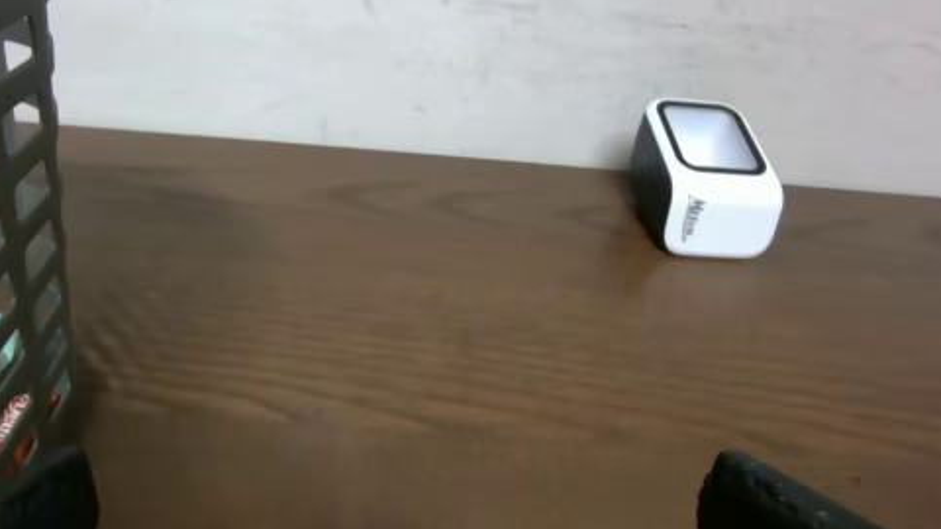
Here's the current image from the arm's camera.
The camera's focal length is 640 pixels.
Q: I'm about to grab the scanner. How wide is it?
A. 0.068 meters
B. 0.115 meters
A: B
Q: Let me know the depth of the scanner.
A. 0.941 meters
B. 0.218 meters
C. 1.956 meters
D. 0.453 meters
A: D
